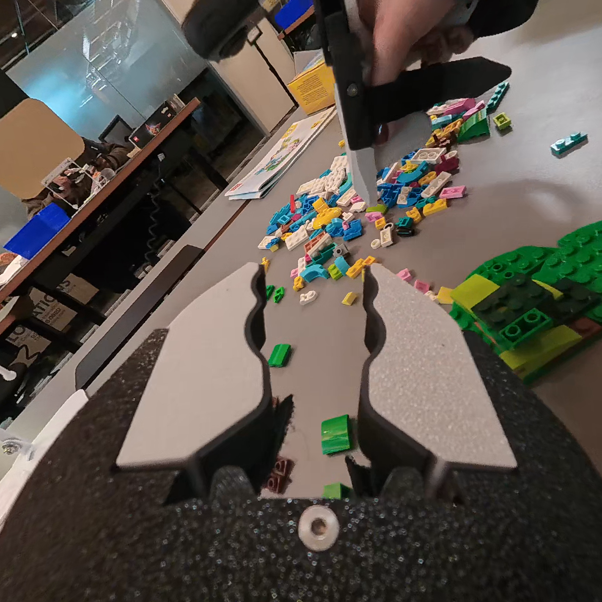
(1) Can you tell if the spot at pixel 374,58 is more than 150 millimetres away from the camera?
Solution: yes
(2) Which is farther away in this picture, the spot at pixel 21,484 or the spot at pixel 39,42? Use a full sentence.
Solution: Of the spot at pixel 21,484 and the spot at pixel 39,42, the one with the larger depth is the spot at pixel 39,42.
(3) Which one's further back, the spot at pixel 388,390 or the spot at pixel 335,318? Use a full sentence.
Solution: Ranking the spot at pixel 388,390 and the spot at pixel 335,318 by depth, the farther comes out as the spot at pixel 335,318.
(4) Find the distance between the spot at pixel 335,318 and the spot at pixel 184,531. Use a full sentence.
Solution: The distance of the spot at pixel 335,318 from the spot at pixel 184,531 is about 189 millimetres.
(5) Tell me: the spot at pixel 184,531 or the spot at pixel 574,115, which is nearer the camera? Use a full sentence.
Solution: The nearer to the camera, of the spot at pixel 184,531 and the spot at pixel 574,115, is the spot at pixel 184,531.
